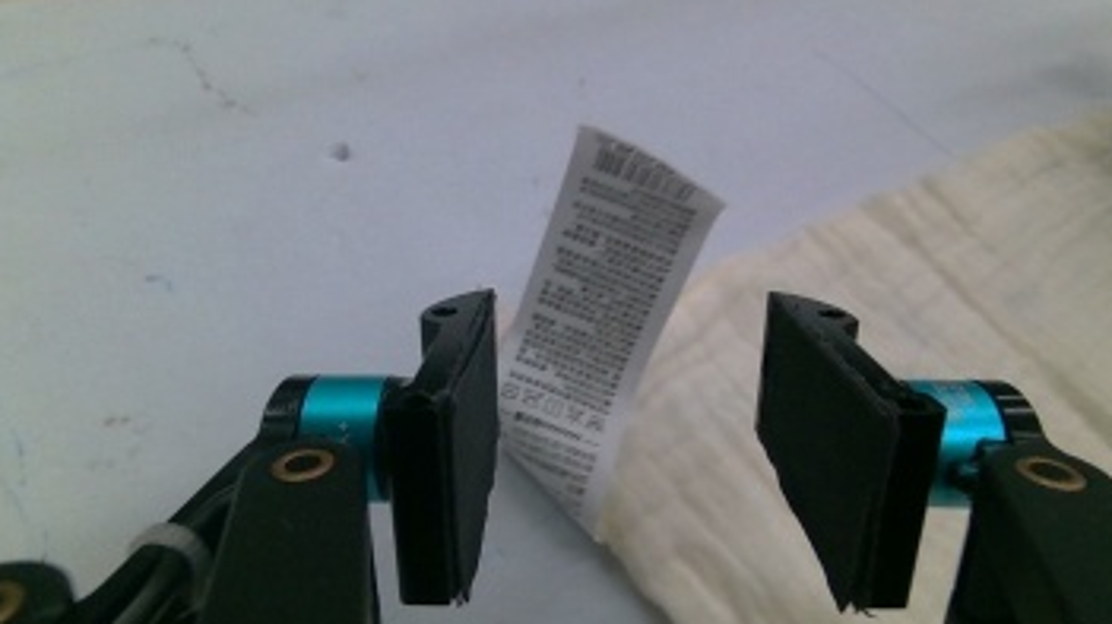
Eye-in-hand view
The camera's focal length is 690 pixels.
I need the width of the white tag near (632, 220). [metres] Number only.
0.027
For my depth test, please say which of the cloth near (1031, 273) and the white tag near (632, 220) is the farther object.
cloth
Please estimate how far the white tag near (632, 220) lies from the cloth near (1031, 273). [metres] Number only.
0.165
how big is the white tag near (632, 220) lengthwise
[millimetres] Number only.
69
